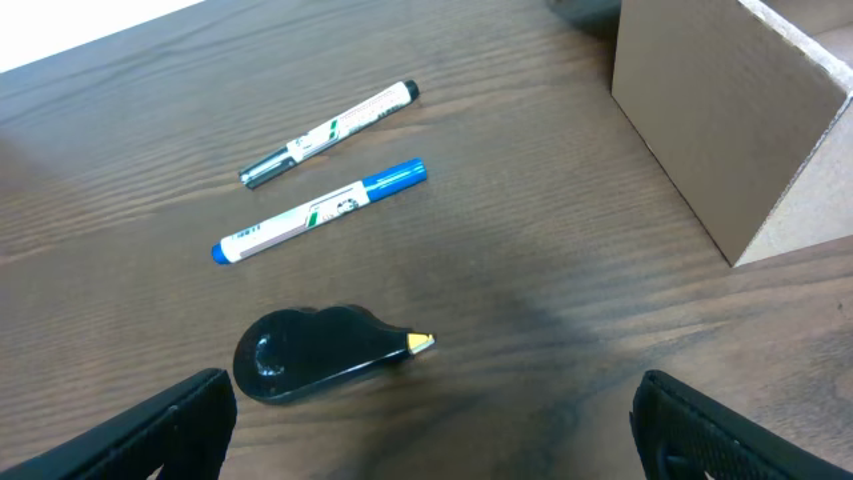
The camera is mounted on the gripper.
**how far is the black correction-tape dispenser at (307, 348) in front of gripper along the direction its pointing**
~9 cm

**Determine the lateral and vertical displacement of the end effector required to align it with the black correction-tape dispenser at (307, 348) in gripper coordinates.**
Left by 6 cm, down by 6 cm

